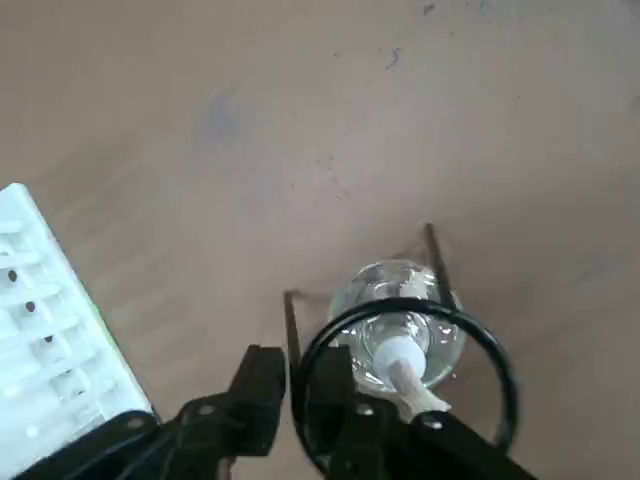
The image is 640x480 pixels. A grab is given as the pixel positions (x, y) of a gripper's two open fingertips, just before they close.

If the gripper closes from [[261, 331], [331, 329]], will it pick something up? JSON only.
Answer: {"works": true}

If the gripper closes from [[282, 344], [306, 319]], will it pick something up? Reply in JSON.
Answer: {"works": true}

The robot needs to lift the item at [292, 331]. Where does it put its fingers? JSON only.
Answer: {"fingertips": [[279, 344], [308, 317]]}

